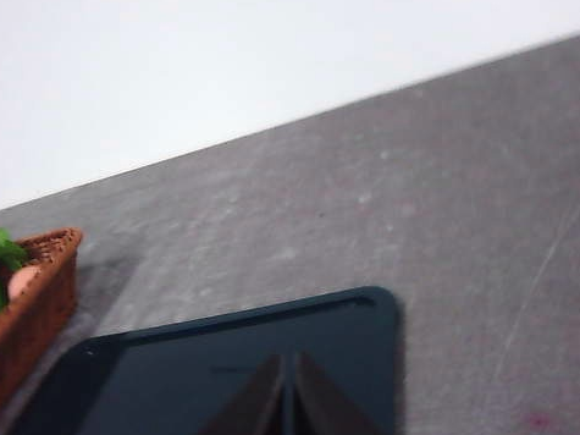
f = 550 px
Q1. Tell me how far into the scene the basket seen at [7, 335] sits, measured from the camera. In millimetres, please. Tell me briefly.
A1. About 397mm from the camera.

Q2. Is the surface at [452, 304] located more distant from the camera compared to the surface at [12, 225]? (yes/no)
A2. No

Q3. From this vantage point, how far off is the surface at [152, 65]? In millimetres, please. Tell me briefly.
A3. I'd estimate 736mm.

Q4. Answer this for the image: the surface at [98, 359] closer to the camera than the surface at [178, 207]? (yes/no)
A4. Yes

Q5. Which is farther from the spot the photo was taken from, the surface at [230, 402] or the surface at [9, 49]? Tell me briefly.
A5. The surface at [9, 49] lies farther out.

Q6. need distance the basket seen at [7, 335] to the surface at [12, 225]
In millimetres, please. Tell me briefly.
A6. Just about 474mm.

